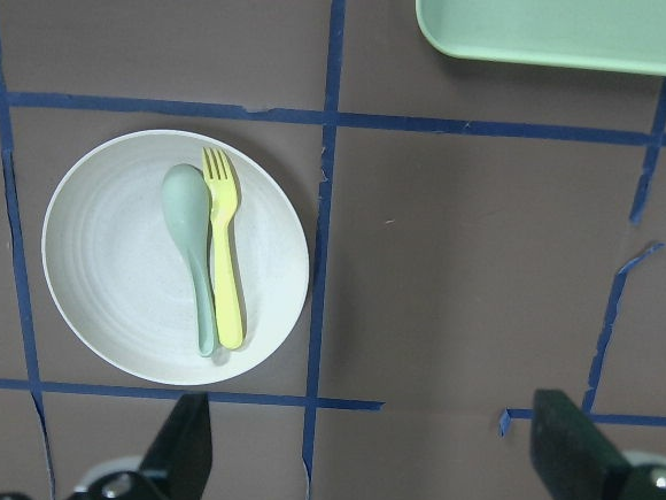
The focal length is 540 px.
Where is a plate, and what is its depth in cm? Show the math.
Position in the image: (116, 277)
Opposite edges: (43, 227), (306, 288)
Size in pixels = √((306 − 43)² + (288 − 227)²) = 270 px
Actual size ≈ 19.9 cm
Distance from the camera = focal length × actual size ÷ size in pixels = 540 × 19.9 ÷ 270 = 39.8 cm
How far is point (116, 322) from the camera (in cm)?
43.3
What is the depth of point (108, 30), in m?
0.372
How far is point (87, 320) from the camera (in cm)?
42.2
